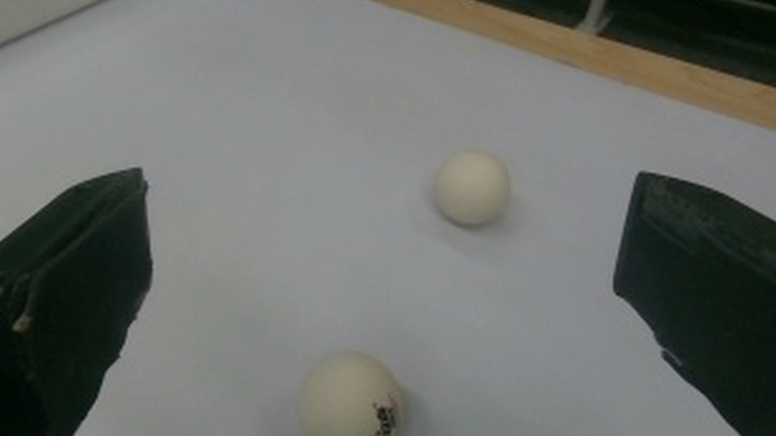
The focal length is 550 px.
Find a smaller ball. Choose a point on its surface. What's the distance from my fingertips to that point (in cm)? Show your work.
Where the fingertips would meet: at (370, 198), depth ≈ 11.2 cm
Smaller ball: at (474, 186), depth ≈ 27.7 cm
Forward = object depth − fingertip depth = 27.7 − 11.2 = 16.5 cm
Right of the fingertips ≈ 6.6 cm
Down from the fingertips ≈ 0.4 cm
Straight-line distance = √(forward² + right² + down²) = √(16.5² + 6.6² + 0.4²) = 17.8 cm
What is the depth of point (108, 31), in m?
0.460
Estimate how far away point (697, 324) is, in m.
0.073
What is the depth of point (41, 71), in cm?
41.4
